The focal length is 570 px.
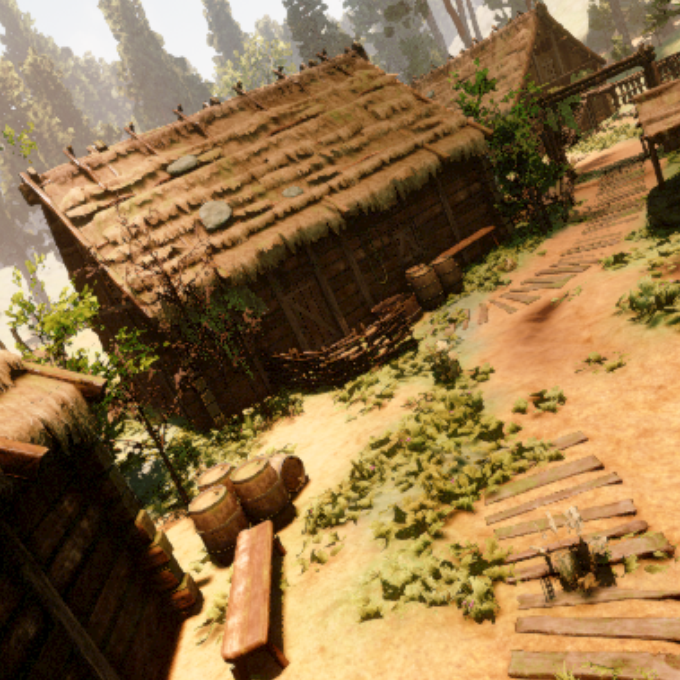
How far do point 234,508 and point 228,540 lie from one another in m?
0.46

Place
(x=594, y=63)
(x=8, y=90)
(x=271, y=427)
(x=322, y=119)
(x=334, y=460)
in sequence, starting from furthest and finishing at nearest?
(x=8, y=90) → (x=594, y=63) → (x=322, y=119) → (x=271, y=427) → (x=334, y=460)

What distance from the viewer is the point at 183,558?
899 cm

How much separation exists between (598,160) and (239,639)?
26534 mm

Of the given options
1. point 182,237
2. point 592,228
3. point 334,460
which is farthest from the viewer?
point 592,228

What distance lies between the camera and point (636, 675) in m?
4.48

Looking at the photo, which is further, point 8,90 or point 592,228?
point 8,90

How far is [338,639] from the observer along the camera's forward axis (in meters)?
5.90

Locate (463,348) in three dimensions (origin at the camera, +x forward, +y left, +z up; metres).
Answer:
(12.62, -2.63, -0.23)

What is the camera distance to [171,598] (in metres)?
7.31

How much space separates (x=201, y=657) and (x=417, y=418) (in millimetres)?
5183

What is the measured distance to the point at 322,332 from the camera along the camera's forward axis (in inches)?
647

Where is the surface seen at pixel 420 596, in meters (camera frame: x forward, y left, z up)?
(5.94, -0.84, -2.71)

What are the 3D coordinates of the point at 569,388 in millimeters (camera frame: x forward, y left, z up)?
(9178, -3543, -782)

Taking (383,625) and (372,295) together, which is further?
(372,295)

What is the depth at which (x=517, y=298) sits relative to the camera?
14.0 m

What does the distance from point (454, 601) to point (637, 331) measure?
593 cm

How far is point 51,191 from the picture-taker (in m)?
15.7

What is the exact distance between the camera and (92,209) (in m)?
15.5

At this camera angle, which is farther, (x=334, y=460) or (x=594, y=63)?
(x=594, y=63)

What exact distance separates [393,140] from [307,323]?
6702 mm

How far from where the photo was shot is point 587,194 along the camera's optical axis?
833 inches

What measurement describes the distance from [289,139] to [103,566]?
47.6ft
